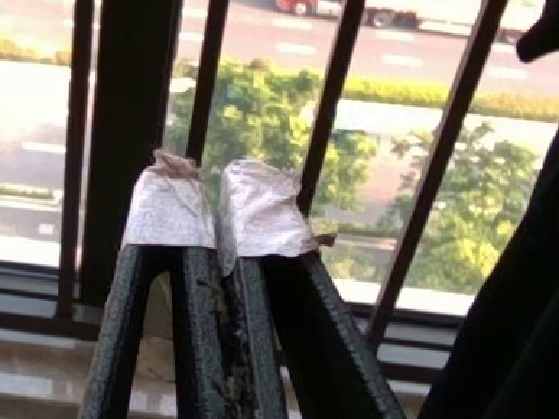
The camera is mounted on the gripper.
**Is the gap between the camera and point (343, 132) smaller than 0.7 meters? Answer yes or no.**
No.

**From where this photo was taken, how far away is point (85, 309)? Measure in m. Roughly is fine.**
1.13 meters.

